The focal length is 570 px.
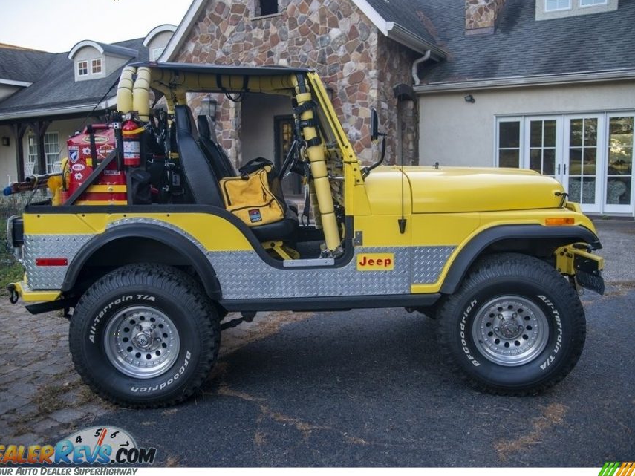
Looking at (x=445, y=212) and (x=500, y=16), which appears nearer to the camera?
(x=445, y=212)

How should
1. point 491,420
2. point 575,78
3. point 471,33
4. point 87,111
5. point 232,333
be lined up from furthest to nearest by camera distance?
point 87,111
point 471,33
point 575,78
point 232,333
point 491,420

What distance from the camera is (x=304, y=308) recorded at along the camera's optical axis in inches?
155

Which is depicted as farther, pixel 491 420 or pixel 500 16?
pixel 500 16

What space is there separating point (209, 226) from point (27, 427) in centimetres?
165

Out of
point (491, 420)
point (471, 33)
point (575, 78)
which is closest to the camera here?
point (491, 420)

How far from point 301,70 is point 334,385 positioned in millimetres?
2235

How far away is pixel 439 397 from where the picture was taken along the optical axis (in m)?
3.87

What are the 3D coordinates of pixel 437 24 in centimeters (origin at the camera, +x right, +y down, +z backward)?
(319, -567, -1509)

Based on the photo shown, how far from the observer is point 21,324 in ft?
18.9

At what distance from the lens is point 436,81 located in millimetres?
13067

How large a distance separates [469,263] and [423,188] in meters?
0.59

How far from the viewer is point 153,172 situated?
406 cm

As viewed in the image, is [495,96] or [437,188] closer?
[437,188]

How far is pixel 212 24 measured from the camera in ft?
44.1

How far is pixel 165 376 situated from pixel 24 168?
1909cm

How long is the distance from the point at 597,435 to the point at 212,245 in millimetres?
2587

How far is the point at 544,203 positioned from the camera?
13.3 feet

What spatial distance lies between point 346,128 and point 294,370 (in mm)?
8260

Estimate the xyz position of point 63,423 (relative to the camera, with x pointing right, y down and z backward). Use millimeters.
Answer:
(-1575, 1151, -3573)

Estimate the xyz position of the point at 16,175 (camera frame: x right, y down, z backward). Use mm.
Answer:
(-11008, -2284, -20959)

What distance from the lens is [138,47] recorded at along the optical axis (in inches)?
827

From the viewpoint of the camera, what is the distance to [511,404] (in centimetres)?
375
